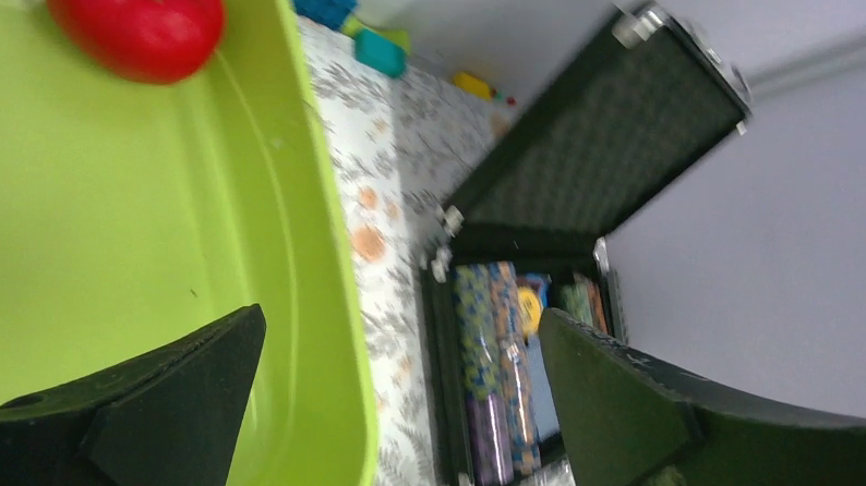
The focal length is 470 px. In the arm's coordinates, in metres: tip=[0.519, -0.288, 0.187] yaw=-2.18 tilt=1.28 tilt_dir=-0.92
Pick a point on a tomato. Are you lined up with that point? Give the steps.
Tomato: pixel (137, 29)
Where the gripper would land, going straight down: (190, 348)
Error right in the picture ≈ -0.066 m
Error up in the picture ≈ 0.138 m
Picture right, in the arm's axes = (cos(yaw), sin(yaw)) = (cos(-2.18), sin(-2.18)) = (-0.572, -0.820)
Picture up, in the arm's axes = (-sin(yaw), cos(yaw)) = (0.820, -0.572)
Move = error right * picture right + error up * picture up = -0.066 * (-0.572, -0.820) + 0.138 * (0.820, -0.572) = (0.151, -0.025) m
New position = tip + move = (0.519, -0.288) + (0.151, -0.025) = (0.670, -0.313) m
Length of the move = sqrt(0.151^2 + (-0.025)^2) = 0.153 m
Lined up (within 0.02 m)? 0.153 >= 0.02, so no
